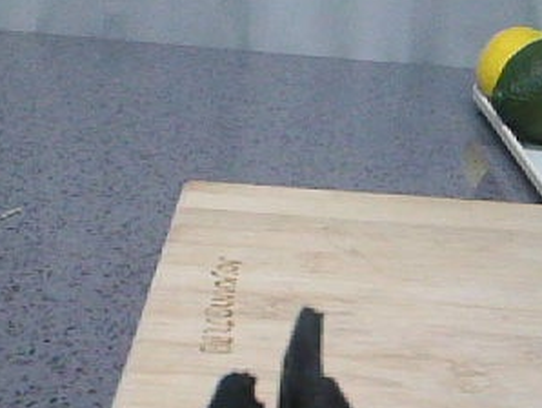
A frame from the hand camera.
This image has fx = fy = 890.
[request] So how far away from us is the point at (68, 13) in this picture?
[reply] about 76.7cm
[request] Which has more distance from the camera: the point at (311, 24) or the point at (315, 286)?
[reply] the point at (311, 24)
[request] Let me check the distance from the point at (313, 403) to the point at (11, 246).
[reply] about 29.2cm
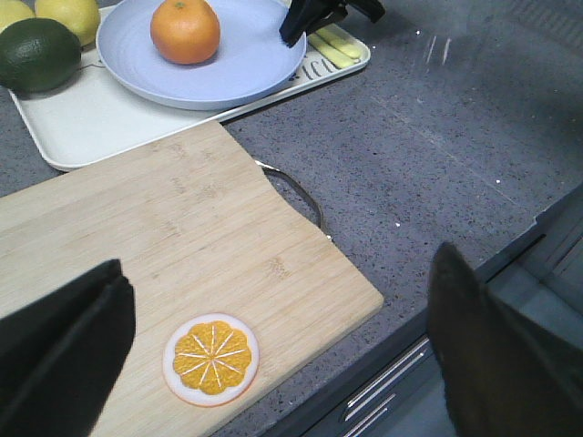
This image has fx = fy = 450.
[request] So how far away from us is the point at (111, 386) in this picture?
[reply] about 9.3cm
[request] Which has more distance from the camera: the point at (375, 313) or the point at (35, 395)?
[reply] the point at (375, 313)
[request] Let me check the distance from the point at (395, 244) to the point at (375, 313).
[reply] about 7.0cm
